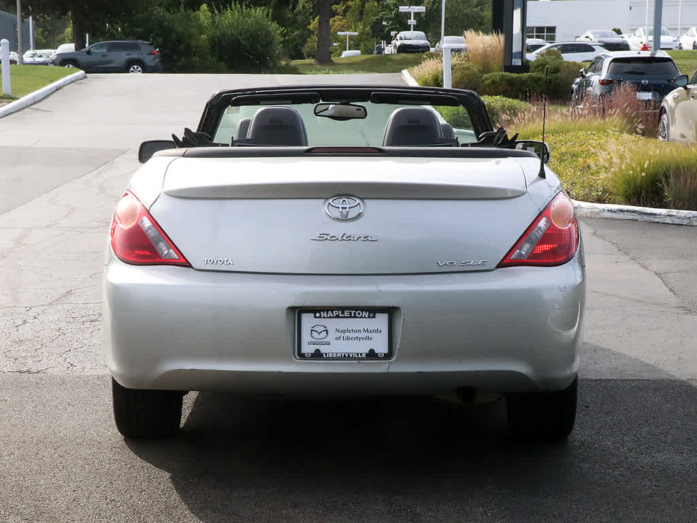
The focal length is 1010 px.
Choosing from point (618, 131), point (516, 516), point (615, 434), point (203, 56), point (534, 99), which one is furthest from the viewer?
point (203, 56)

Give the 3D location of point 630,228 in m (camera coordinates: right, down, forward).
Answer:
(2.87, -0.34, 10.31)

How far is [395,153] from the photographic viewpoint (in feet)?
13.4

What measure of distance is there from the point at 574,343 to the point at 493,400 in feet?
1.51

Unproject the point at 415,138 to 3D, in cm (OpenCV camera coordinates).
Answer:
(33, -62, 507)

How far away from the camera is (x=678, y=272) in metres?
8.10

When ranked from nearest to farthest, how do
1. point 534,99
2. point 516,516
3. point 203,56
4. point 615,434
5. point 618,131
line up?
point 516,516
point 615,434
point 618,131
point 534,99
point 203,56

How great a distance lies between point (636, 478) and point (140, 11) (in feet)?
160

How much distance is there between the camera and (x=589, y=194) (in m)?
11.7

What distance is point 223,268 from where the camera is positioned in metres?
3.56

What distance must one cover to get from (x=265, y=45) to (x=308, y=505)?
4383cm

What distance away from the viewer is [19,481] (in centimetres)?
381

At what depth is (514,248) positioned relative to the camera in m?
3.60

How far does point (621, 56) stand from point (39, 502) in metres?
20.2

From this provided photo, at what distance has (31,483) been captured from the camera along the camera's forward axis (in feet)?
12.5

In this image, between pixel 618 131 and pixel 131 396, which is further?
pixel 618 131

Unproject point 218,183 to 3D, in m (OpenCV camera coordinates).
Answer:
(-0.46, -0.28, 3.62)

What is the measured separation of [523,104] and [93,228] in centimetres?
1317

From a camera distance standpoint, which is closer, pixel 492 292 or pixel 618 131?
pixel 492 292

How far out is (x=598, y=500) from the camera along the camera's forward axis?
3.63 m

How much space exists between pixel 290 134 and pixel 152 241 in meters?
1.68

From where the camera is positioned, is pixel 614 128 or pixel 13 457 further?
pixel 614 128

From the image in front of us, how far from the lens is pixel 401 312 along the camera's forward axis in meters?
3.49
